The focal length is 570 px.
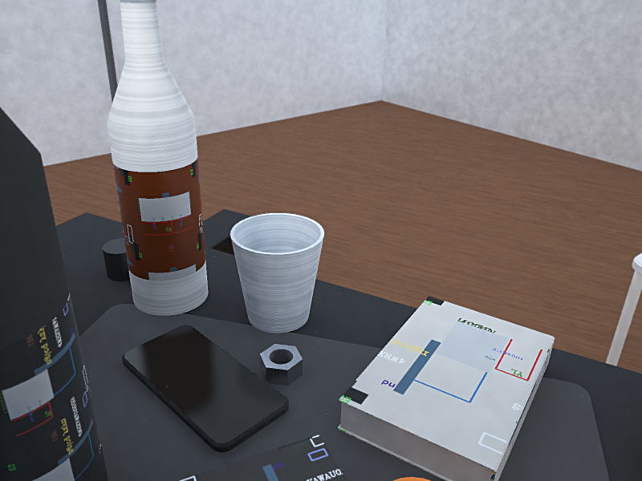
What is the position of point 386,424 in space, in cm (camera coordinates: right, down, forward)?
(4.7, 13.2, 41.0)

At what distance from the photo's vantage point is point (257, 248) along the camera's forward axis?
56.8cm

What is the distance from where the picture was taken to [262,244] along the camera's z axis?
1.870 feet

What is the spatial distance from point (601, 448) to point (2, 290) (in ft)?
1.353

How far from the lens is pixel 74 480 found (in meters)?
0.331

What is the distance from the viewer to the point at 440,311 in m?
0.531

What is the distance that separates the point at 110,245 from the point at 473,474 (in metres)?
0.436

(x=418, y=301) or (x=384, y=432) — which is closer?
(x=384, y=432)

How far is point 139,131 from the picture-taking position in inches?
18.90

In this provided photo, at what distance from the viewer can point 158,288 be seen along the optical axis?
0.550 meters

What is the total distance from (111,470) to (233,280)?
267 millimetres

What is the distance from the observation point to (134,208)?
515mm

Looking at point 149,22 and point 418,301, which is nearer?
point 149,22

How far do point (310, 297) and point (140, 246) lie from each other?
165 mm

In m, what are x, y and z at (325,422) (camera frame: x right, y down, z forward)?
(0.003, 0.141, 0.443)

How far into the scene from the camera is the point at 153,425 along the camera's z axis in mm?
436

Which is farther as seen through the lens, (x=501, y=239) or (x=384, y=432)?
(x=501, y=239)
